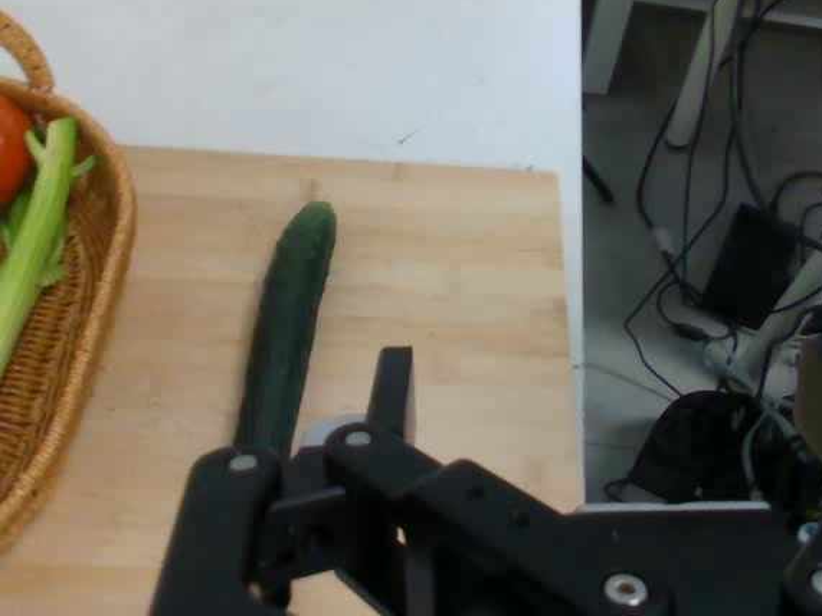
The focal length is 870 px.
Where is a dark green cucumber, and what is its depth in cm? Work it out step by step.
Pixel: (290, 330)
Edge pixels: (256, 318), (314, 331)
Apparent span = sqrt((314 - 256)^2 + (331 - 318)^2) = 59 px
True span ≈ 3.7 cm
Distance from the camera = focal length * true span / apparent span = 870 * 3.7 / 59 = 54.6 cm
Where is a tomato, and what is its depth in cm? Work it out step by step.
Pixel: (13, 147)
Edge pixels: (16, 102), (16, 193)
Apparent span = 193 - 102 = 91 px
True span ≈ 5.9 cm
Distance from the camera = focal length * true span / apparent span = 870 * 5.9 / 91 = 56.4 cm
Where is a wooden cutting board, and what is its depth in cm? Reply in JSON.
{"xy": [446, 300], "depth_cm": 61.3}
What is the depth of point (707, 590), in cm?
10.2
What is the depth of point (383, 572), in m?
0.139
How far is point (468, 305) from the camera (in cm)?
61.1
